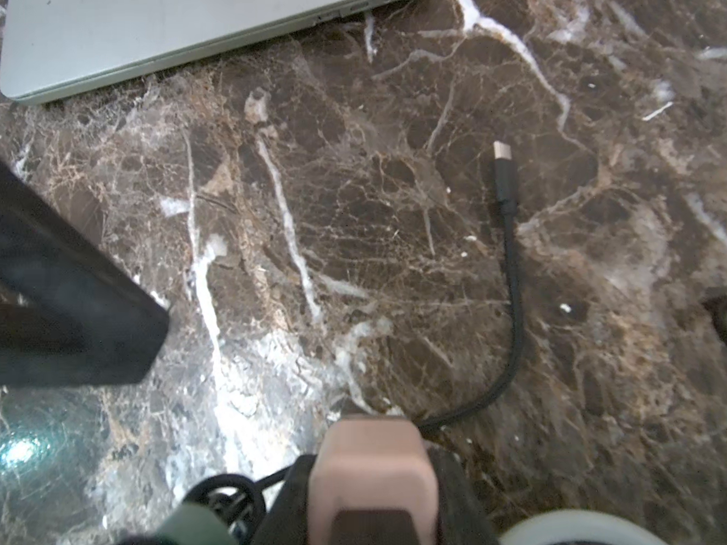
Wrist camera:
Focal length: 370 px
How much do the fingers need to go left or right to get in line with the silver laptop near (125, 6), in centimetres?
left 12.1
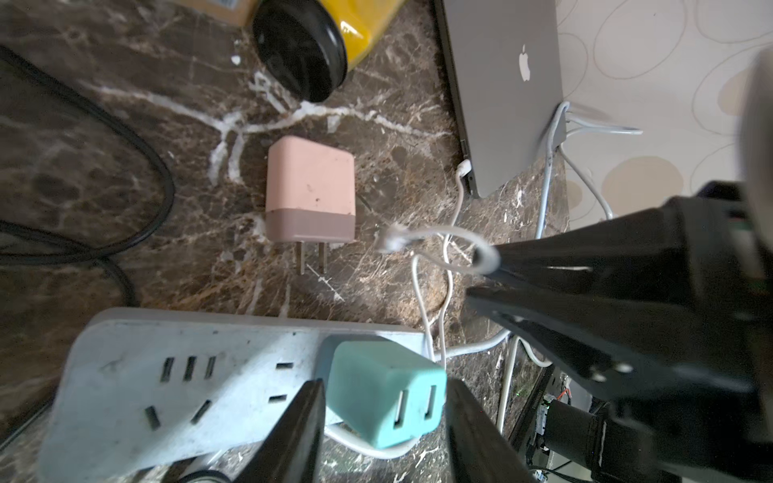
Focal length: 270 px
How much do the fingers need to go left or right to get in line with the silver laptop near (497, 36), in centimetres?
right 12.0
